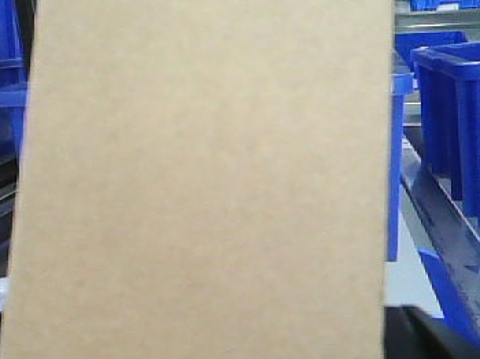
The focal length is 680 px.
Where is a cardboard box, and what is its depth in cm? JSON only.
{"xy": [196, 178], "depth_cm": 8.2}
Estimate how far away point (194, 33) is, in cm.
8.5
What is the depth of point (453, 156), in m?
0.697
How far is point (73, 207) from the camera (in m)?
0.083
